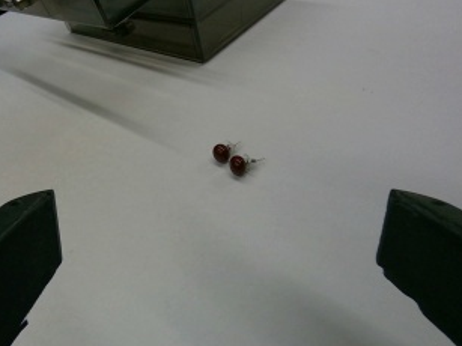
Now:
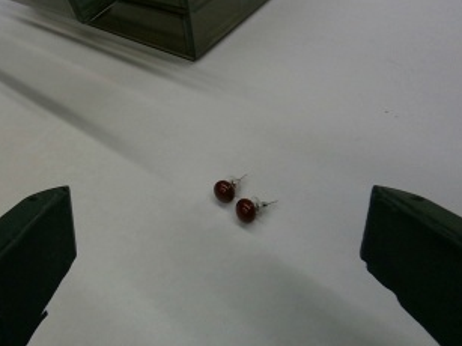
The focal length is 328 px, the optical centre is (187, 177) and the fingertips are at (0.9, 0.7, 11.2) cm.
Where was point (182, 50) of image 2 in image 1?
[193, 55]
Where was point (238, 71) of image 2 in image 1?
[239, 68]
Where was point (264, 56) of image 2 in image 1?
[262, 55]
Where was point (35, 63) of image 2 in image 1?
[73, 75]
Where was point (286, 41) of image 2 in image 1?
[282, 43]
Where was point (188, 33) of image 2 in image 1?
[196, 39]
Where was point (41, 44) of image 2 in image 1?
[78, 60]
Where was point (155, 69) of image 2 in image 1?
[170, 72]
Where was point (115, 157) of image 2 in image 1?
[134, 137]
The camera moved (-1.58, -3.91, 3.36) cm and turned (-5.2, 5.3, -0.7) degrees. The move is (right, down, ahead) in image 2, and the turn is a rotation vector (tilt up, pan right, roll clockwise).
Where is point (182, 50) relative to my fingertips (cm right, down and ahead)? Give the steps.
In image 1: (193, 55)
Lens distortion: small
Without the rotation = (193, 55) rotated by (5.2, -5.3, 0.7) degrees = (164, 19)
Parallax in y = 19 − 50 = -31 px
Pixels from centre = 19 − 177 = -158 px
Depth = (focal length × move down − pixels from centre × move ahead) / parallax = (328 × (-3.91) − (-158) × 3.36) / (-31) = (-1282.48 − (-530.88)) / (-31) = -751.6 / (-31) = 24.2 cm
Right of the camera = (x − centre x) × depth / focal length = (182 − 187) × 24.2 / 328 = -0.4 cm
Down from the camera = (y − centre y) × depth / focal length = (50 − 177) × 24.2 / 328 = -9.4 cm
From the fingertips = (right, down, depth) − fingertips = (-0.4, -9.4, 24.2) − (0.9, 0.7, 11.2) = (-1.3, -10.1, 13.0) cm
If I closed now, would that point be between the fingertips? no
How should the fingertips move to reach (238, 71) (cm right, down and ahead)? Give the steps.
In image 1: (239, 68)
Lens distortion: small
Without the rotation = (239, 68) rotated by (5.2, -5.3, 0.7) degrees = (211, 36)
Parallax in y = 36 − 71 = -35 px
Pixels from centre = 36 − 177 = -141 px
Depth = (focal length × move down − pixels from centre × move ahead) / parallax = (328 × (-3.91) − (-141) × 3.36) / (-35) = (-1282.48 − (-473.76)) / (-35) = -808.72 / (-35) = 23.1 cm
Right of the camera = (x − centre x) × depth / focal length = (238 − 187) × 23.1 / 328 = 3.6 cm
Down from the camera = (y − centre y) × depth / focal length = (71 − 177) × 23.1 / 328 = -7.5 cm
From the fingertips = (right, down, depth) − fingertips = (3.6, -7.5, 23.1) − (0.9, 0.7, 11.2) = (2.7, -8.2, 11.9) cm
If I closed now, would that point be between the fingertips? no
